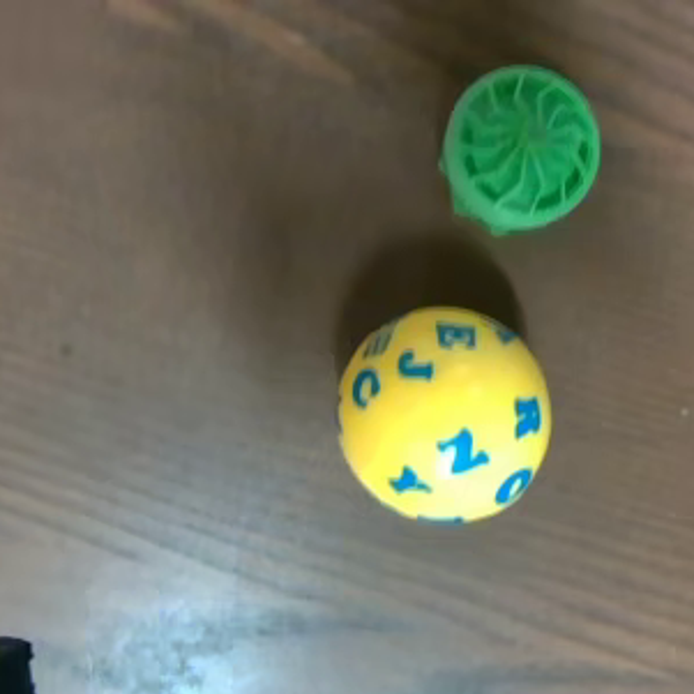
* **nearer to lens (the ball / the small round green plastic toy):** The ball
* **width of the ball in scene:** 0.061 m
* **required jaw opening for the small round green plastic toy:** 0.053 m
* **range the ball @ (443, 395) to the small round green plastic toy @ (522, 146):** 0.095 m
